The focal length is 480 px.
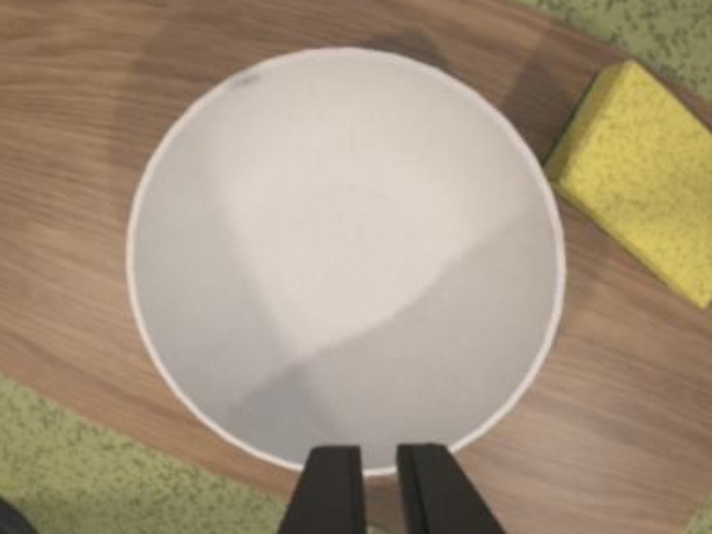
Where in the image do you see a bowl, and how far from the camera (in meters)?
(345, 257), 0.209 meters

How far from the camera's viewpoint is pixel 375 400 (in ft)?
0.677

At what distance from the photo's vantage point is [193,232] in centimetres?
19.2

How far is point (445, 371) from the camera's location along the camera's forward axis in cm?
20.0

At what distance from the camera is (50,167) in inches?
8.34

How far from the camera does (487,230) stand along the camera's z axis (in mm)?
188

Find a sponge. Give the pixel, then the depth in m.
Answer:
(654, 180), 0.161 m

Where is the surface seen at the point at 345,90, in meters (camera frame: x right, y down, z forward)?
(-0.003, -0.065, 0.169)

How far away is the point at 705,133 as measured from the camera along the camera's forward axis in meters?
0.154

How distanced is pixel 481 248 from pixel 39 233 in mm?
224

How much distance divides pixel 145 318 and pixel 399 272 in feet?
0.352

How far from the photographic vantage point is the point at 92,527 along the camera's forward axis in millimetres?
274

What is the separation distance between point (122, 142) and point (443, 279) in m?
0.163

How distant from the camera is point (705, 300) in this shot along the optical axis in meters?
0.170

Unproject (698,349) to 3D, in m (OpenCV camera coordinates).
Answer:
(0.183, 0.040, 0.209)

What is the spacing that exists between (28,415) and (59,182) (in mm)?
161
